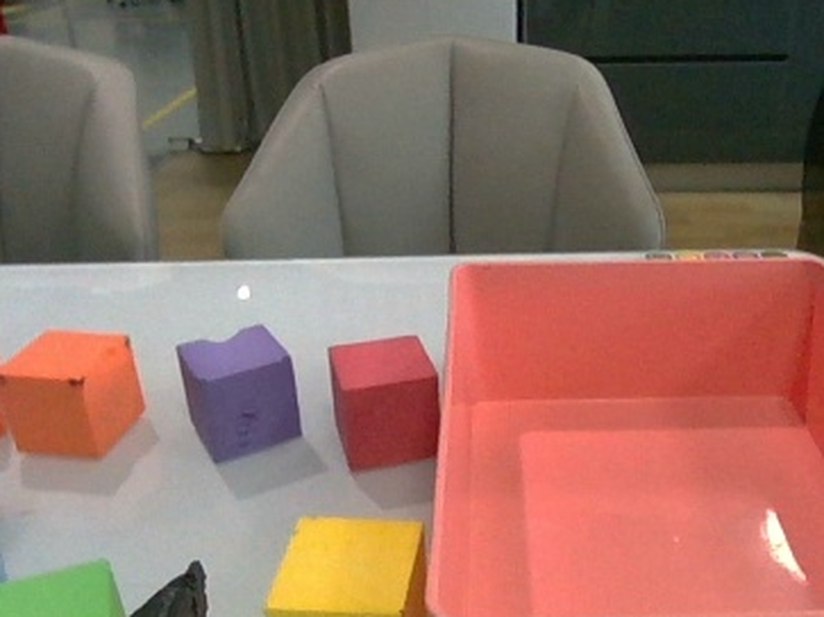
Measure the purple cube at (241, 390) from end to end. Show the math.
Real size ≈ 7.3 cm
Opposite edges: (229, 339), (255, 449)
Size in pixels = √((255 − 229)² + (449 − 339)²) = 113 px
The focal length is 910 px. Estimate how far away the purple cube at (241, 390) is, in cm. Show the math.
Depth = focal length × real size ÷ size in pixels = 910 × 7.3 ÷ 113 = 58.8 cm
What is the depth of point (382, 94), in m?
1.013
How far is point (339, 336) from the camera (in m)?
0.728
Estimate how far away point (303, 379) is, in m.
0.670
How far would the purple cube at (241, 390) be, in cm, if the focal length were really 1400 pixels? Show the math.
Depth = focal length × real size ÷ size in pixels = 1400 × 7.3 ÷ 113 = 90.4 cm
